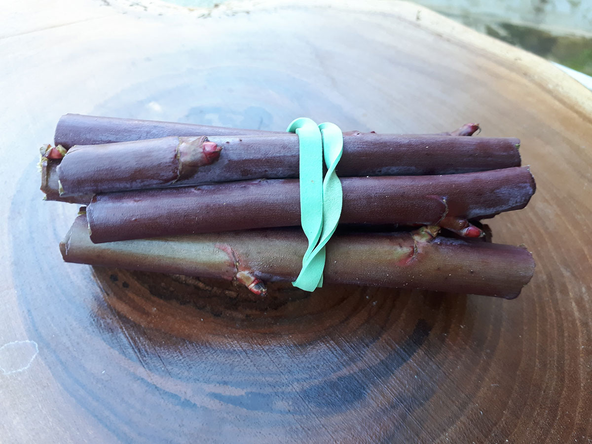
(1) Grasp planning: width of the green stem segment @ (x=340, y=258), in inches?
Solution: about 0.6 in
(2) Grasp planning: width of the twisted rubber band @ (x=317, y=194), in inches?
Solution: about 0.5 in
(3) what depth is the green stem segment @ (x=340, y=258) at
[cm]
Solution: about 16.1 cm
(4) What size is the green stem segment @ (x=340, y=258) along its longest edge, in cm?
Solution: about 15.4 cm
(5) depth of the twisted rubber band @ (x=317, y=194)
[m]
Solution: about 0.154 m
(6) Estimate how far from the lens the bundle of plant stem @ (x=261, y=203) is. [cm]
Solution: about 15.5 cm
